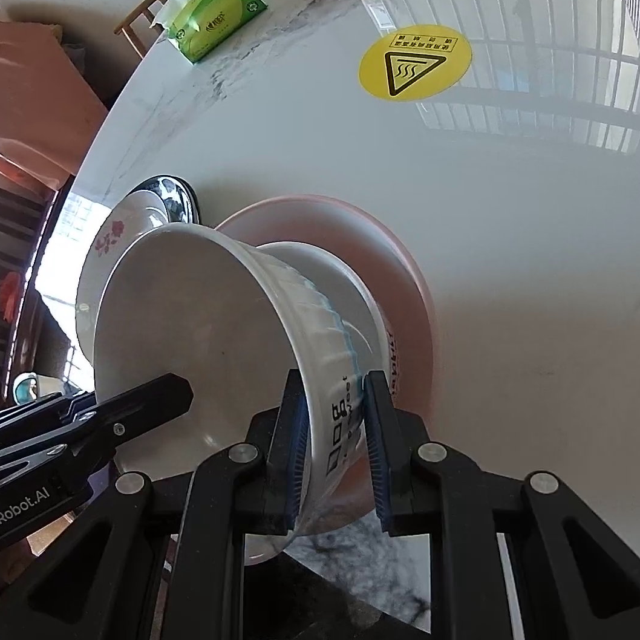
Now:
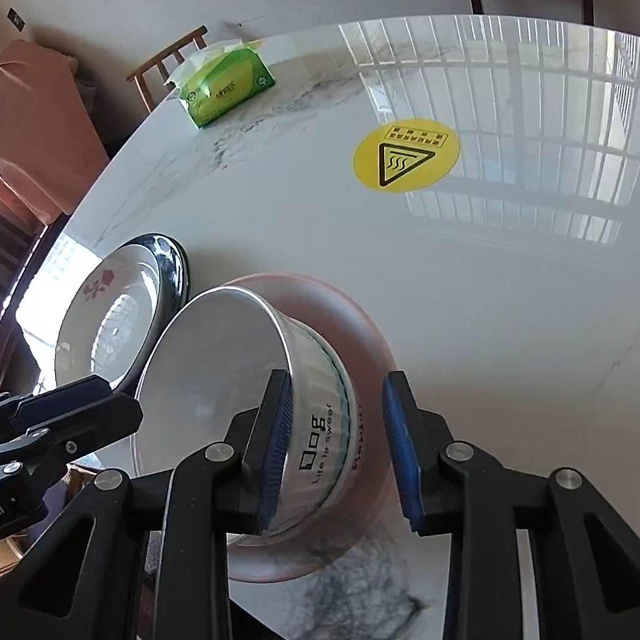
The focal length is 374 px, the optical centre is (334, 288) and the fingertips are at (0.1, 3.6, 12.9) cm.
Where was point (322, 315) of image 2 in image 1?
[342, 236]
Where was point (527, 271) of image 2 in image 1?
[550, 182]
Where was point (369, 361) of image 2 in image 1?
[396, 282]
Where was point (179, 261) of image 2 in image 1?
[188, 199]
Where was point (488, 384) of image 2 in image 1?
[523, 299]
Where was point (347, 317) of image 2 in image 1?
[369, 236]
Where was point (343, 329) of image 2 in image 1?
[366, 249]
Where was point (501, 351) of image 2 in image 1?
[532, 264]
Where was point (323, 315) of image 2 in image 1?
[343, 236]
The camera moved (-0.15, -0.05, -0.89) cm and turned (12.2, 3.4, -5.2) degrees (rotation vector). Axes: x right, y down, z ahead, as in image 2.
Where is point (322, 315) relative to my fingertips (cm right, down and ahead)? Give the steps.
Same point in image 1: (342, 236)
Lens distortion: small
Corrected for the turn = (342, 236) rotated by (-12.2, -3.4, 5.2) degrees = (321, 316)
Parallax in x = 321 - 322 = -1 px, too small to triangulate
Depth by eye ≈ 15.8 cm
Right of the camera = (x - centre x) * depth / focal length = (322 - 334) * 15.8 / 374 = -0.5 cm
Down from the camera = (y - centre y) * depth / focal length = (315 - 288) * 15.8 / 374 = 1.1 cm
Offset = (right, down, depth) - fingertips = (-0.5, 1.1, 15.8) - (0.1, 3.6, 12.9) = (-0.6, -2.5, 2.9) cm
Would closing now pinch that exact spot? no
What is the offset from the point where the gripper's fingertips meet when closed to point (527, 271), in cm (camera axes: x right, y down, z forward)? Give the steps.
Same point in image 1: (550, 182)
Lens distortion: too large to triangulate
Depth by eye ≈ 21.4 cm
Right of the camera ≈ 12.3 cm
Down from the camera ≈ -1.0 cm
Offset = (right, down, depth) - fingertips = (12.3, -1.0, 21.4) - (0.1, 3.6, 12.9) = (12.2, -4.6, 8.5) cm
Would closing now pinch that exact spot? no
